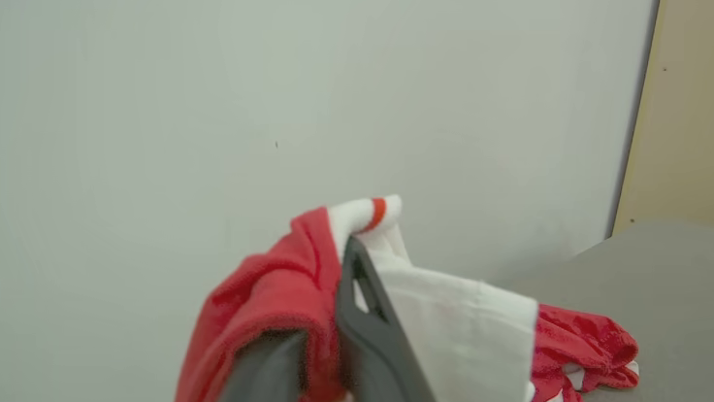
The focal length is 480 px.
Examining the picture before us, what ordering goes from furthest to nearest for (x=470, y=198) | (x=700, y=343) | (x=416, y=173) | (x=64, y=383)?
(x=470, y=198), (x=416, y=173), (x=700, y=343), (x=64, y=383)

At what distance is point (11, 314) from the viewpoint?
0.49m

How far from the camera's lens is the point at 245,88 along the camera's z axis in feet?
2.09

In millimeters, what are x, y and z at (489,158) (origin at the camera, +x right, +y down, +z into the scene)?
(292, -93, 1091)

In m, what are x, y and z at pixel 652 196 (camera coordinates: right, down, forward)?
(0.949, -0.013, 1.604)

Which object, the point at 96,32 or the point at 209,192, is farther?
the point at 209,192

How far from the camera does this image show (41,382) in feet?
1.72

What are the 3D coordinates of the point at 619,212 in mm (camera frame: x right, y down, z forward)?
(887, 39, 1684)

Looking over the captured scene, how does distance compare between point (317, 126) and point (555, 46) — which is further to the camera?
point (555, 46)

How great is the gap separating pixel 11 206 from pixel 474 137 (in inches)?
33.35

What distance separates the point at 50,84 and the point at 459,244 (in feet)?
2.82

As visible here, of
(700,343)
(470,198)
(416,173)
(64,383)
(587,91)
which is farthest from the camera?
(587,91)

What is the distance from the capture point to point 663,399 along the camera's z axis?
55.1cm

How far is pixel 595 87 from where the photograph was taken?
4.528 feet

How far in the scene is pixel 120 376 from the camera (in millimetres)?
598

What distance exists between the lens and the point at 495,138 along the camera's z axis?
3.560ft

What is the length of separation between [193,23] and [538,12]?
2.685 ft

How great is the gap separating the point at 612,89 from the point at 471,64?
2.374ft

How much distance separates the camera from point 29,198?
479 millimetres

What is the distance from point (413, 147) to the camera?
2.980 ft

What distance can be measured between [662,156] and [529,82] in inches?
28.64

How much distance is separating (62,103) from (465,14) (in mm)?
722

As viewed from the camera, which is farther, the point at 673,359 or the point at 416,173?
the point at 416,173
